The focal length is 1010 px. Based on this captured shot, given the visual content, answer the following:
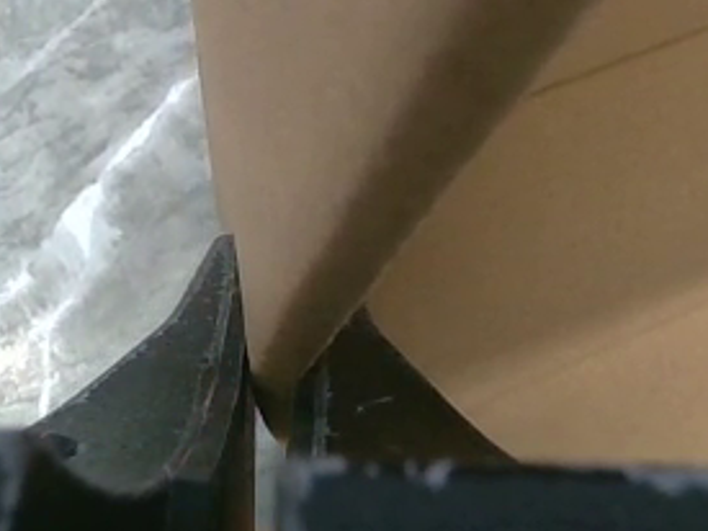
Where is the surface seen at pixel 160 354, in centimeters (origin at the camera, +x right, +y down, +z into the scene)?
(-1.9, 0.9, 10.0)

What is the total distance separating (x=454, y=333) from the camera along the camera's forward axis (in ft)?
0.723

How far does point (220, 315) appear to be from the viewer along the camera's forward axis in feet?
0.366

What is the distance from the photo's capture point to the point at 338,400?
8.9cm

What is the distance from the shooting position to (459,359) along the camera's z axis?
0.220 m

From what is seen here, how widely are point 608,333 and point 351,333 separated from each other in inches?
5.17

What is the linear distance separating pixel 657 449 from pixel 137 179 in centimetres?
12.7

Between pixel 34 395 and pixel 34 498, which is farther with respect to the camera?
pixel 34 395

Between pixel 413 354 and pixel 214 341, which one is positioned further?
pixel 413 354

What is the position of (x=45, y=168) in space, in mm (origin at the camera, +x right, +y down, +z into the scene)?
(-68, -21, 220)

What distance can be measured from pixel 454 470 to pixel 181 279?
0.631ft

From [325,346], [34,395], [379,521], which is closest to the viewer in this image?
[379,521]

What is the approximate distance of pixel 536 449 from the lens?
219 mm

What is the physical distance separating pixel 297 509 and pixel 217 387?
6.0cm

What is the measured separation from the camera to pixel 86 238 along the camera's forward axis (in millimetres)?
220

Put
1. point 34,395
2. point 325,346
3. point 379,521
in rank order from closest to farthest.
point 379,521, point 325,346, point 34,395

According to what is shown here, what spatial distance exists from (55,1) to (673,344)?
160 mm

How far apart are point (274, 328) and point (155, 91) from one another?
0.454ft

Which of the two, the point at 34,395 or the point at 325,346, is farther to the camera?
the point at 34,395

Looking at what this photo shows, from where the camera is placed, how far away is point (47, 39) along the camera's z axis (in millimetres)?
225

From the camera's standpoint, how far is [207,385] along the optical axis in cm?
9.2

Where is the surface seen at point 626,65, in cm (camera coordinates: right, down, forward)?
(6.5, -4.8, 23.8)

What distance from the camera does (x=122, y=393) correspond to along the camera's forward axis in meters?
0.091
